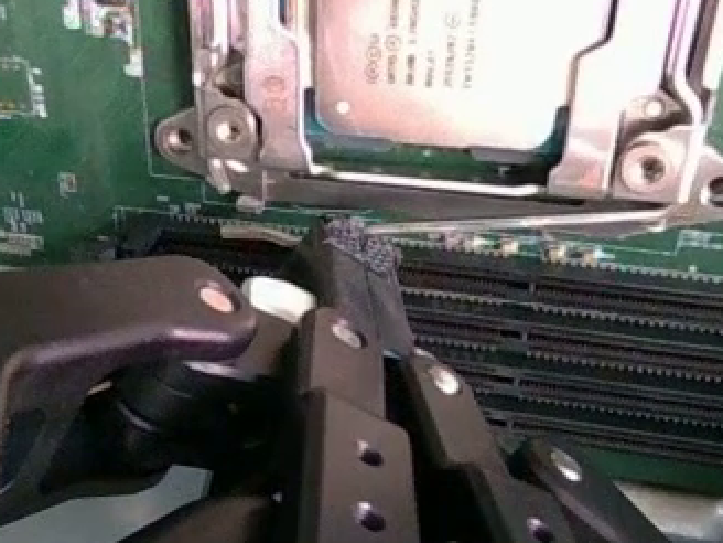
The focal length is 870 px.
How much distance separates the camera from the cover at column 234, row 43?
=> 14.7cm
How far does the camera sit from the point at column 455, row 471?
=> 10.5cm
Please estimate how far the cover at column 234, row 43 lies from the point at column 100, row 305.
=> 6.5cm
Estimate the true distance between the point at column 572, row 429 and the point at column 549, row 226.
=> 4.3cm
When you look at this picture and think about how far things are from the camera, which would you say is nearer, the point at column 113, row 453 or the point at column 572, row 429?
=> the point at column 113, row 453
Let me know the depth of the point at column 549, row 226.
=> 15.7cm
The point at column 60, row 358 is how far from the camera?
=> 8.8cm
